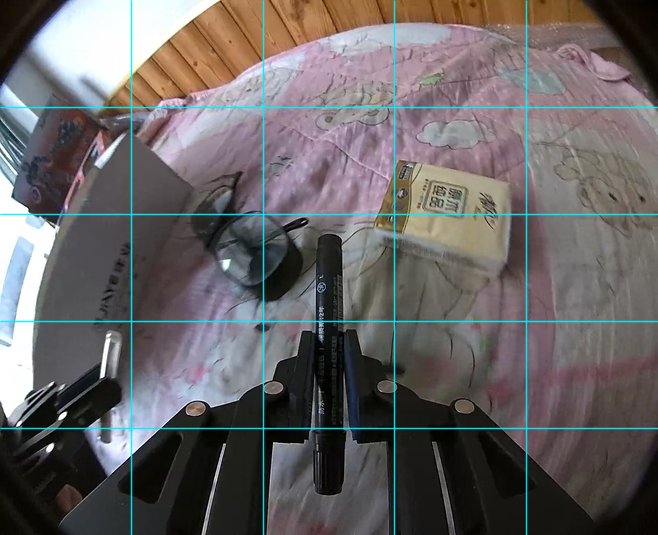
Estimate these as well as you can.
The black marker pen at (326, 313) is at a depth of 12.1 centimeters.
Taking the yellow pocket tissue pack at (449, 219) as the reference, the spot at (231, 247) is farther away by 6.3 centimeters.
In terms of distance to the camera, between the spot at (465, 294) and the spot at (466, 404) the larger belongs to the spot at (465, 294).
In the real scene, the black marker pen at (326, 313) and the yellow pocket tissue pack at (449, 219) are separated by 7.9 centimeters, point to point.
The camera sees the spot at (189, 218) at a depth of 25.4 centimeters.
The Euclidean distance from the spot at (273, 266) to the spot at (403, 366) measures 10.0 centimeters.
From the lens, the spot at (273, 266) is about 16.4 centimeters away.
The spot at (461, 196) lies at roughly 12.1 centimeters from the camera.
